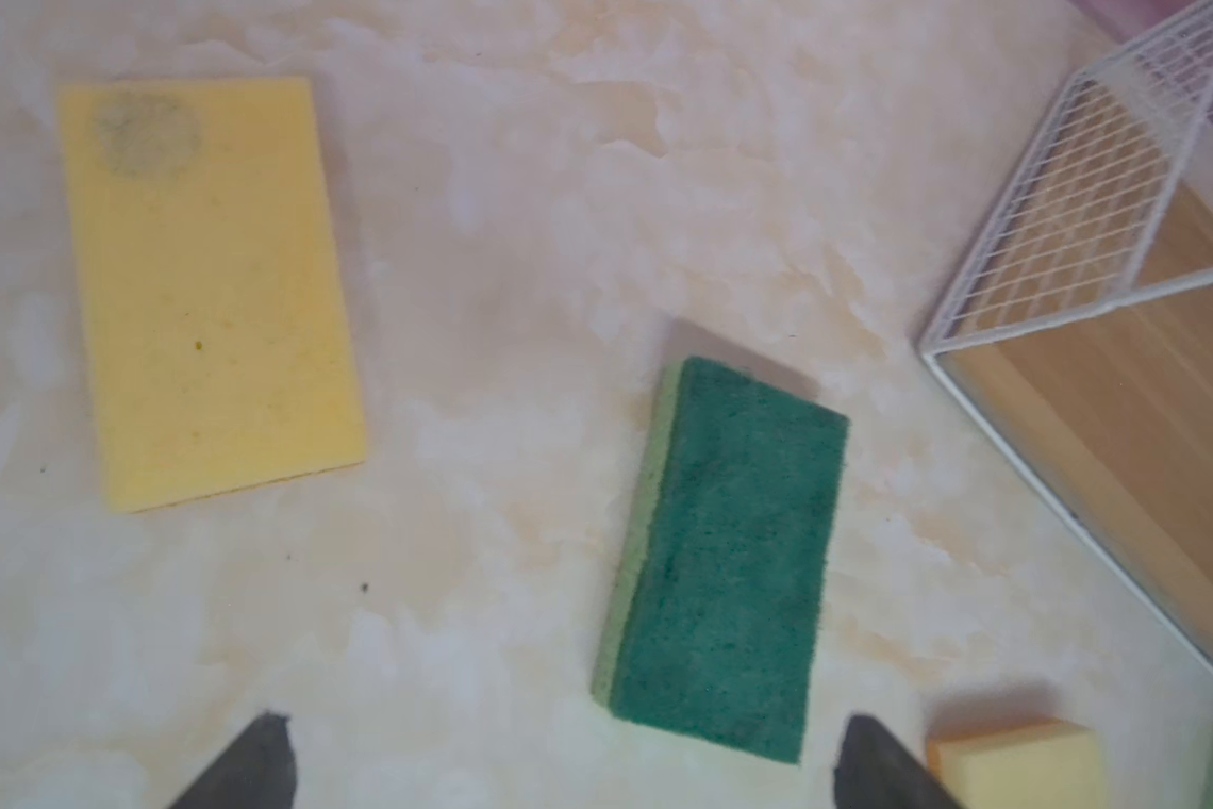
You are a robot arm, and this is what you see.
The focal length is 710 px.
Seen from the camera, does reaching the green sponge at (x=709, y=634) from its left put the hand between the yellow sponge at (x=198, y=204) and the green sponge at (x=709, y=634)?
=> yes
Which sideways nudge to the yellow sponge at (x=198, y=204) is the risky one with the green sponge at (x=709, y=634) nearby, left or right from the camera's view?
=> right
